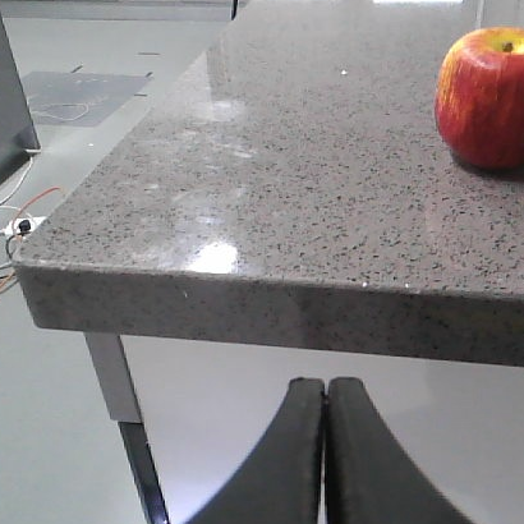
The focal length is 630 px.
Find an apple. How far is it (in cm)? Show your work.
Position in the image: (506, 95)
Edge pixels: (485, 169), (520, 28)
Size in the image = sqrt((520 - 485)^2 + (169 - 28)^2) = 145 px
Physical size ≈ 7.7 cm
Depth = focal length * physical size / size in the image = 630 * 7.7 / 145 = 33.5 cm
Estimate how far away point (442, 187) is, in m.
0.332
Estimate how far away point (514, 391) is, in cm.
28.5
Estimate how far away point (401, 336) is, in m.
0.273
